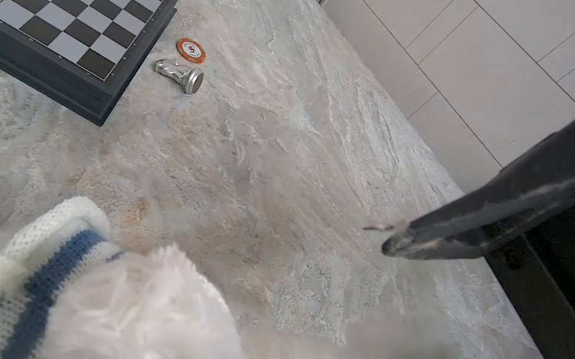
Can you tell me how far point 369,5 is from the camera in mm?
843

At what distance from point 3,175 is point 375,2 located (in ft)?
2.48

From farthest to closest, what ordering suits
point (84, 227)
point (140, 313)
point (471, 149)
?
point (471, 149) → point (84, 227) → point (140, 313)

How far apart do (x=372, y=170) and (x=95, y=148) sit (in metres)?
0.39

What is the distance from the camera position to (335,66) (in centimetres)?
71.0

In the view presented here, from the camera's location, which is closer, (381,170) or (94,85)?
(94,85)

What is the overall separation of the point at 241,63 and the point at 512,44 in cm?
43.9

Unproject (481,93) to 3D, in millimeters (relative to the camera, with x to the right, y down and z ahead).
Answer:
(308, -134, 750)

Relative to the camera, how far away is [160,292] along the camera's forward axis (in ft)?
0.29

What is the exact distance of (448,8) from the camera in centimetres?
75.9

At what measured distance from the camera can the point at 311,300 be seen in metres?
0.40

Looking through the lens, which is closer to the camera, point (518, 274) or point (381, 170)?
point (518, 274)

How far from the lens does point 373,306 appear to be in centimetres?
44.4

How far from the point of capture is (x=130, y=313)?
3.22 inches

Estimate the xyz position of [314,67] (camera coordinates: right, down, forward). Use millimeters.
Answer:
(36, -169, 667)

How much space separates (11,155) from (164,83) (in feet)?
0.63

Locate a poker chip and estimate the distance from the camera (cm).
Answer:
(191, 50), 49.2 cm

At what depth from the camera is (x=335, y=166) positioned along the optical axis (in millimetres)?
546
